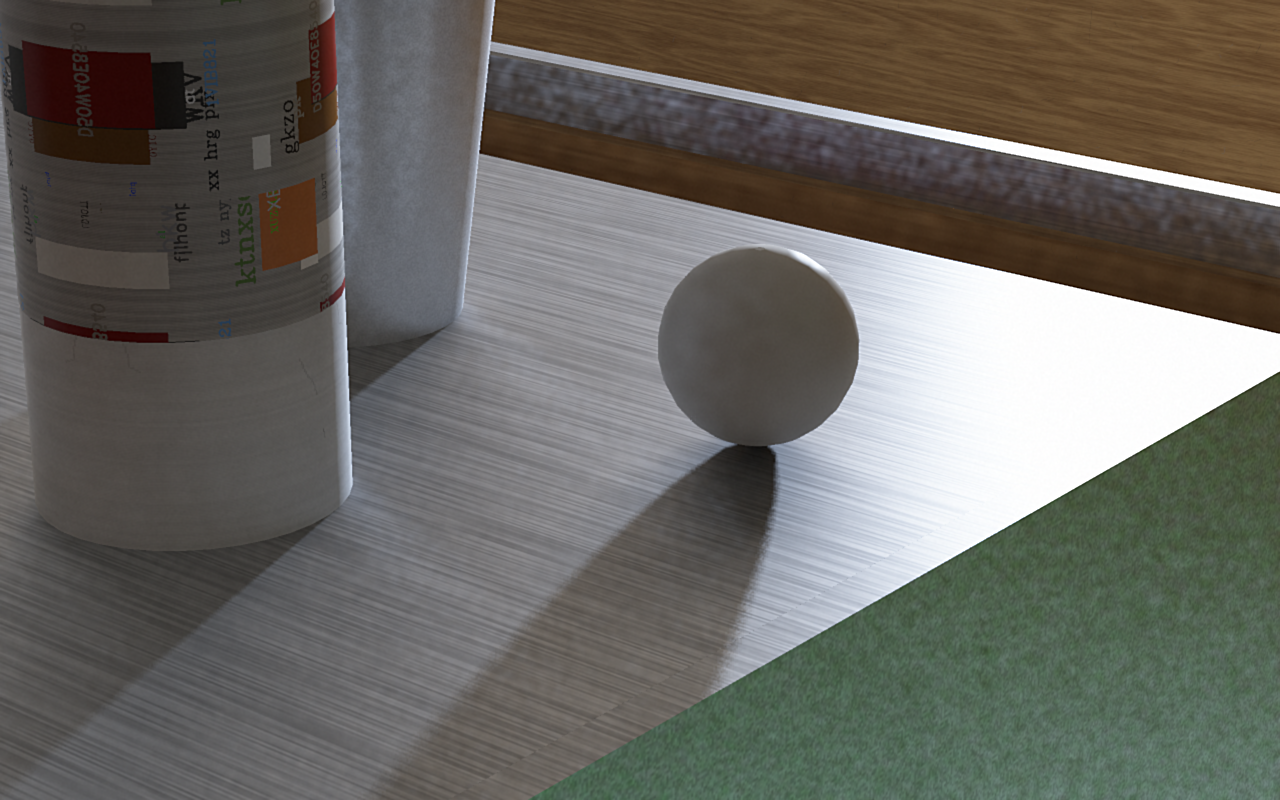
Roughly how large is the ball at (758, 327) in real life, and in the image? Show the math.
Physical size ≈ 3.9 cm
Edges: (758, 244), (758, 445)
Size in pixels = 445 − 244 = 201 px
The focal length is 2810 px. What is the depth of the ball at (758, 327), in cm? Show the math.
Depth = focal length × physical size / size in pixels = 2810 × 3.9 / 201 = 54.5 cm
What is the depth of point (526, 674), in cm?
46.3
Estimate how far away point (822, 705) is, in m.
0.482
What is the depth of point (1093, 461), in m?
0.550
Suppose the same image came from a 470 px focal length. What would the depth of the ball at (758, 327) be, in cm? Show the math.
Depth = focal length × physical size / size in pixels = 470 × 3.9 / 201 = 9.1 cm
